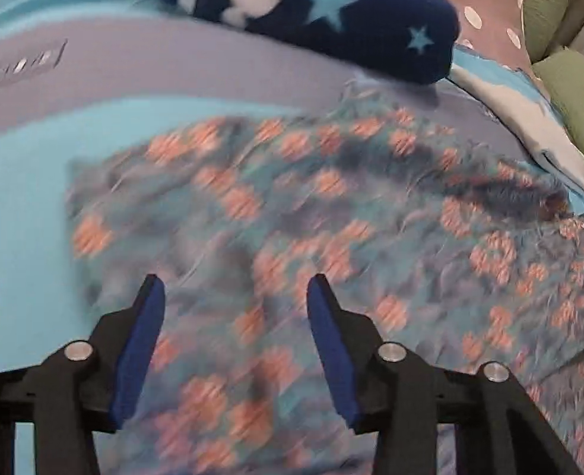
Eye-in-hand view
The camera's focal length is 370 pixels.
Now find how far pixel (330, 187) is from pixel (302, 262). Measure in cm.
5.6 cm
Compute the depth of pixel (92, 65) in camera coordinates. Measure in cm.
23.3 cm
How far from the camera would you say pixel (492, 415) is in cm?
6.3 cm
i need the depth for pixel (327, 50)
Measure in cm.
33.0 cm
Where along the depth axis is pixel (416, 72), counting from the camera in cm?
32.8 cm
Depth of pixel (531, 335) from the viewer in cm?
22.8 cm
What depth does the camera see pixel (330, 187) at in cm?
21.9 cm
